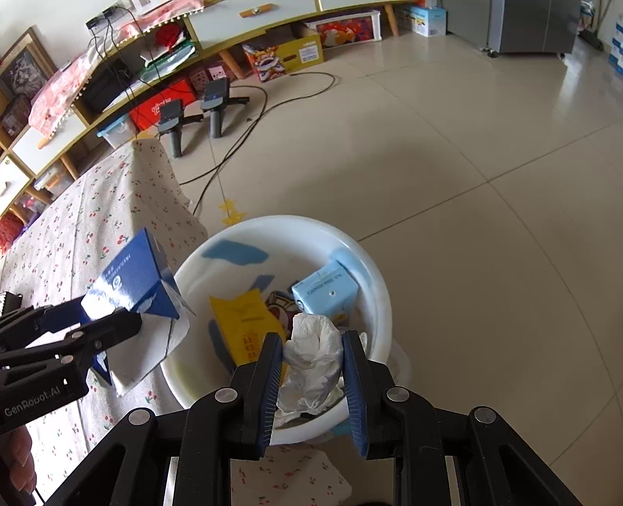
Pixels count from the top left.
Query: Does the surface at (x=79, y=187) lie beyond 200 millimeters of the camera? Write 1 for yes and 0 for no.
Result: 1
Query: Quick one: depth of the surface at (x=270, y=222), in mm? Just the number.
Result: 255
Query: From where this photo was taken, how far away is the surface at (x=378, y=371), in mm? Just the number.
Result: 90
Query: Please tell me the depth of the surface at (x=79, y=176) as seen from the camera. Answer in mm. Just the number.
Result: 976
